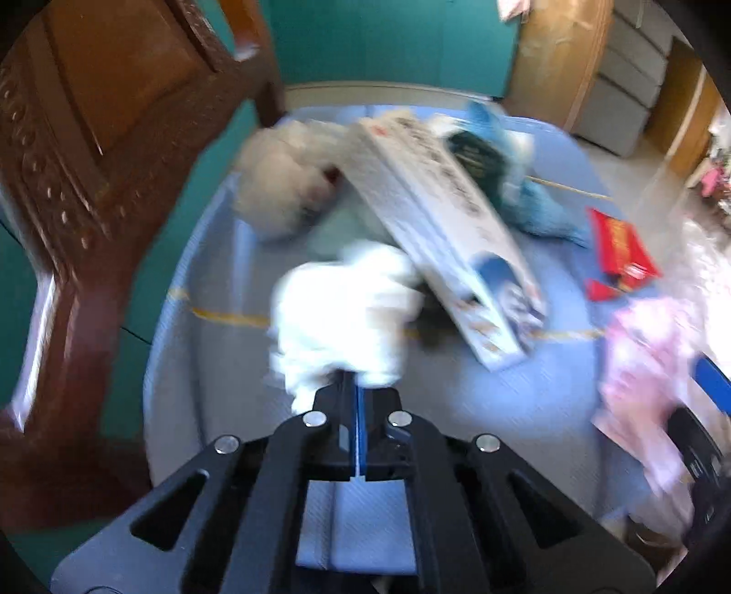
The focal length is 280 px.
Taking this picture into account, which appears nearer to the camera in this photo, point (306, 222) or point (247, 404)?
point (247, 404)

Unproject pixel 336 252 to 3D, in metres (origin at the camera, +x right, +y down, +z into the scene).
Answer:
(-0.008, -0.020, 0.135)

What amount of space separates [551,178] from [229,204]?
0.28 meters

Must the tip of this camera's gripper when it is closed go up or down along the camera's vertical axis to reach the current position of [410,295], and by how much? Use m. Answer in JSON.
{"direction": "up", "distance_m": 0.034}

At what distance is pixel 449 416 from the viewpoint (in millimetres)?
118

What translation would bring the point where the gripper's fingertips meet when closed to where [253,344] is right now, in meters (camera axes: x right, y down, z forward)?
(-0.052, -0.008, 0.010)

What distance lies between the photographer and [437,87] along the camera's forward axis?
1186mm

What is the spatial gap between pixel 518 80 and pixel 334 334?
5.493 feet

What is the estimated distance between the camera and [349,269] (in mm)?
95

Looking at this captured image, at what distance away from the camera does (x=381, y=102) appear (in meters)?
1.10

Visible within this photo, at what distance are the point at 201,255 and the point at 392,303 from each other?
0.422 ft

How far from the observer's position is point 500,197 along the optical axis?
0.13 meters

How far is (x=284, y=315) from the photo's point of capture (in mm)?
94

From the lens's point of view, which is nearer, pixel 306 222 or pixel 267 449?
pixel 267 449

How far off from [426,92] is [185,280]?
1565mm

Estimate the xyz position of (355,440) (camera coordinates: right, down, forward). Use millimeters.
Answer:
(0, 42, 73)

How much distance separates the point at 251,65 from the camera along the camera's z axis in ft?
0.56

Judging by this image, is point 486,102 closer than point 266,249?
No

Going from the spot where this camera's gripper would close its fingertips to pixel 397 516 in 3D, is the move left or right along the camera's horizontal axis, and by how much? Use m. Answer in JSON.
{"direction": "right", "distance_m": 0.020}

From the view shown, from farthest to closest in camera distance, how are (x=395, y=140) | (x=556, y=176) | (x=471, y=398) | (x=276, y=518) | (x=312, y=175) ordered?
(x=556, y=176)
(x=312, y=175)
(x=471, y=398)
(x=395, y=140)
(x=276, y=518)

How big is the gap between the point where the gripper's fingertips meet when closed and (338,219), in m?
0.07

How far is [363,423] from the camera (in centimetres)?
7.8

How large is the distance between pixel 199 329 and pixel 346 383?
0.330 ft

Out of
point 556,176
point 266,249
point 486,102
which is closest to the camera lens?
point 266,249

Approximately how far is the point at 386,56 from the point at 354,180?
1.50 metres

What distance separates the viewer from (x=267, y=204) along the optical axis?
142 millimetres

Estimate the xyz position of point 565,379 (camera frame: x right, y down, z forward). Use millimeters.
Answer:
(119, 48, 119)
